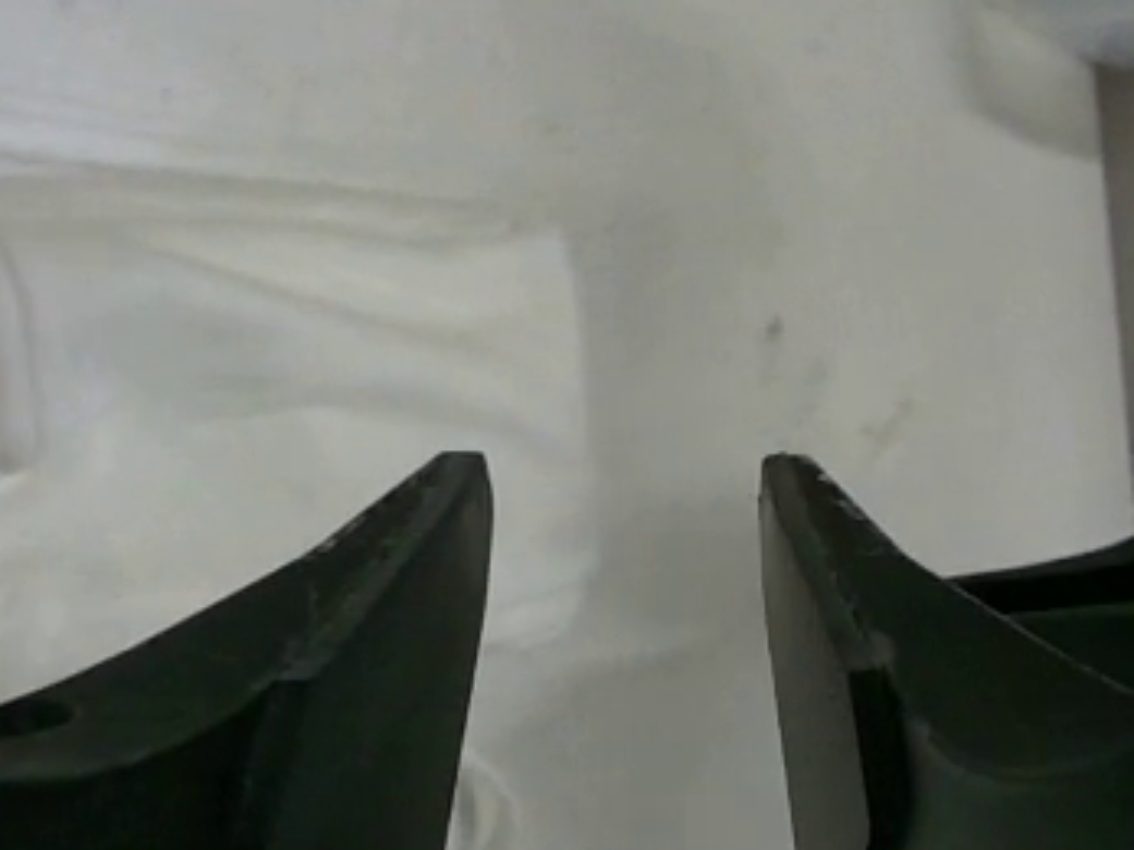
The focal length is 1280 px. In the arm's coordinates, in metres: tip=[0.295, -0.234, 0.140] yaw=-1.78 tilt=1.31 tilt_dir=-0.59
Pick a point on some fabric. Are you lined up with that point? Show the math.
Fabric: at (99, 397)
Where the gripper would land, going straight down: (65, 532)
Error right in the picture ≈ 0.003 m
Error up in the picture ≈ 0.024 m
Picture right, in the arm's axes = (cos(yaw), sin(yaw)) = (cos(-1.78), sin(-1.78)) = (-0.208, -0.978)
Picture up, in the arm's axes = (-sin(yaw), cos(yaw)) = (0.978, -0.208)
Move = error right · picture right + error up · picture up = 0.003 · (-0.208, -0.978) + 0.024 · (0.978, -0.208) = (0.023, -0.008) m
Target = tip + move = (0.295, -0.234) + (0.023, -0.008) = (0.318, -0.242) m
Distance to move = √(0.023² + (-0.008)²) = 0.024 m
Lined up (within 0.02 m)? 0.024 ≥ 0.02, so no
